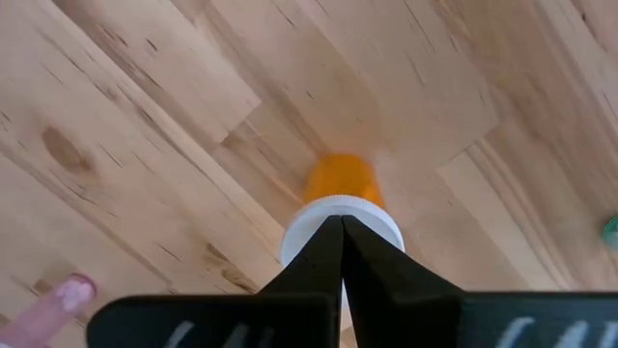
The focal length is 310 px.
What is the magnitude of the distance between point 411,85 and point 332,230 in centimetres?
9.4

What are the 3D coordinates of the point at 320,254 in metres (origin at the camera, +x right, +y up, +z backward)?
(0.001, -0.019, -0.074)

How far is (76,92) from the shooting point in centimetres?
16.7

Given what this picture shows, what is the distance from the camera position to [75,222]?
7.78 inches

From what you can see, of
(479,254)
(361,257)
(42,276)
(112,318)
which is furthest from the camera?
(42,276)

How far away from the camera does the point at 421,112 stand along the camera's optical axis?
15.6cm

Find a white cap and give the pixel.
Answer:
(378,224)

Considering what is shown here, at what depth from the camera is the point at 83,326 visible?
23.1cm

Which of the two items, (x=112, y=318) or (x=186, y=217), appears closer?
(x=112, y=318)

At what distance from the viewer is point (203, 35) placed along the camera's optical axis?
151 millimetres

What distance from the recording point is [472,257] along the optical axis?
18.2 cm

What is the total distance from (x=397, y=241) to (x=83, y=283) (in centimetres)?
21.9

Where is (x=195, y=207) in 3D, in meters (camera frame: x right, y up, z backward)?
(-0.071, -0.020, -0.186)

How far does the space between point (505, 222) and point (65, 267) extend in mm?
283

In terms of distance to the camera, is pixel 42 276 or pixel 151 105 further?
pixel 42 276

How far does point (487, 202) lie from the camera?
6.67 inches

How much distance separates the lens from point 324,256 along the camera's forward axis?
0.240ft

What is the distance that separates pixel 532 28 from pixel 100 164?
235mm
